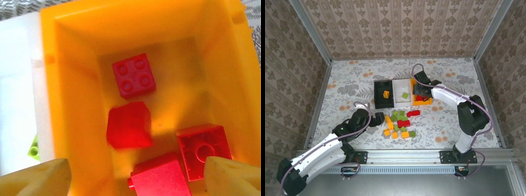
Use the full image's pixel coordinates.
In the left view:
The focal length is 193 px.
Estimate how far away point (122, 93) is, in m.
0.17
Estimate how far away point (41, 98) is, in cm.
11.7
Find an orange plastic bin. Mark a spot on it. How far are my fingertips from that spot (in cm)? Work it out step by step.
Where the fingertips would meet: pixel (137, 166), depth ≈ 9.3 cm
Orange plastic bin: pixel (74, 78), depth ≈ 13.3 cm
Forward = object depth - fingertip depth = 13.3 - 9.3 = 4.0 cm
Right of the fingertips ≈ -4.3 cm
Down from the fingertips ≈ -4.6 cm
Distance = √(forward² + right² + down²) = √(4.0² + (-4.3)² + (-4.6)²) = 7.5 cm
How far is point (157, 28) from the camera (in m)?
0.15
